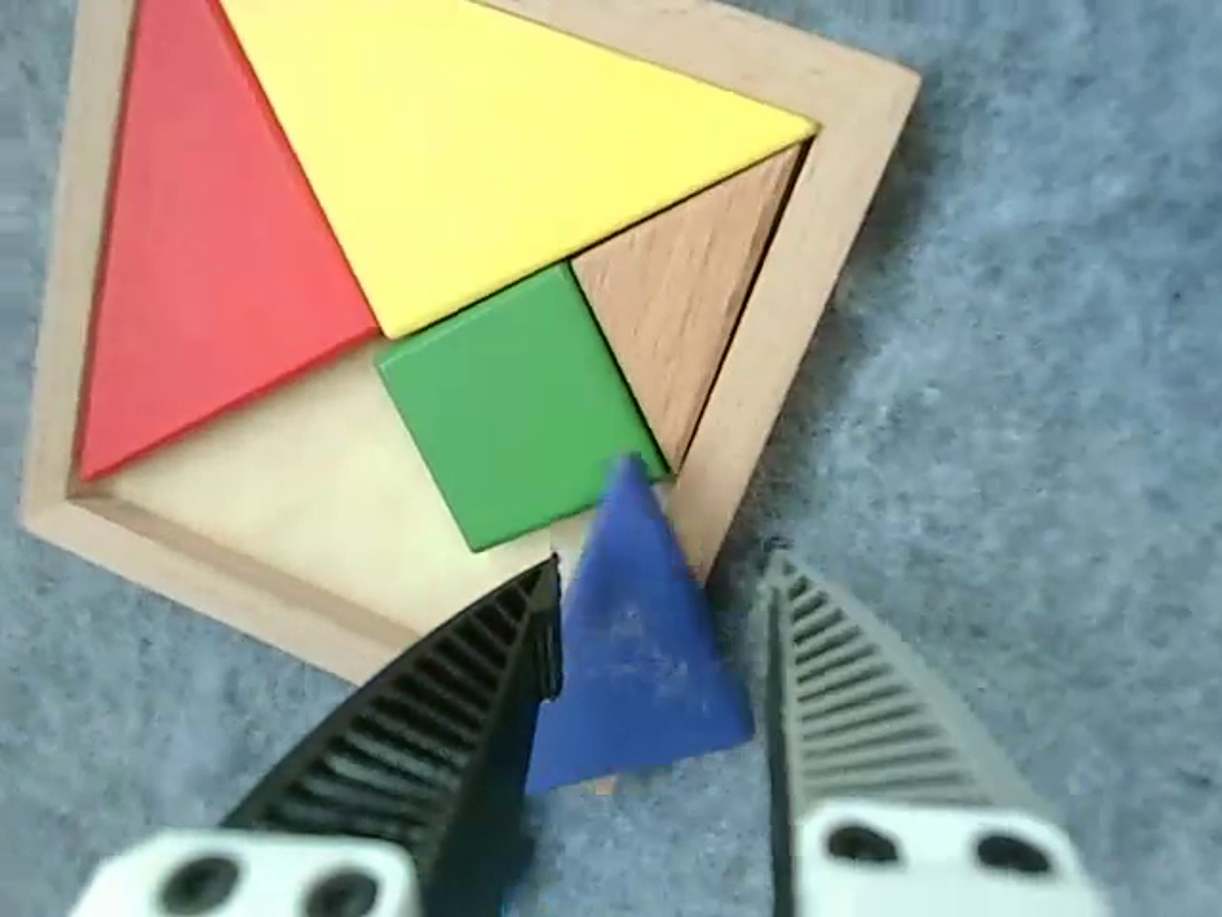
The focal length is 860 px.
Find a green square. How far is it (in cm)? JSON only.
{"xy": [510, 396], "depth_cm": 13.1}
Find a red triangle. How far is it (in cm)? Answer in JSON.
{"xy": [226, 295], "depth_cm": 13.8}
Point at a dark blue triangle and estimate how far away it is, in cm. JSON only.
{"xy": [652, 698], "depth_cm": 13.6}
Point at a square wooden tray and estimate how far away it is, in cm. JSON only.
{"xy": [860, 96], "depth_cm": 10.9}
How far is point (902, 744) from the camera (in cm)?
8.7
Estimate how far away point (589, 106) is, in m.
0.117
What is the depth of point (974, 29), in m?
0.112
